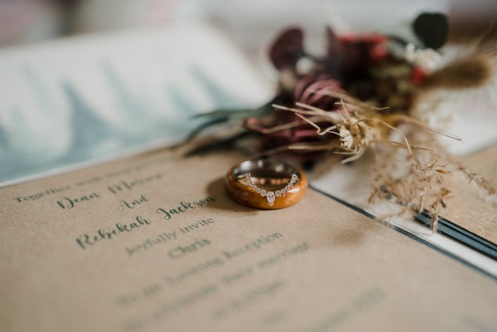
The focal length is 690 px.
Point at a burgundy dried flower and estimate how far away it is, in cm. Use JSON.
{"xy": [316, 91], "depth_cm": 21.4}
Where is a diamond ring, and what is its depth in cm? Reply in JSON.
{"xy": [266, 183], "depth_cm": 21.3}
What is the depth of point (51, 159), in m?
0.227
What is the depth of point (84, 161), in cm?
22.9
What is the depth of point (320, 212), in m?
0.201
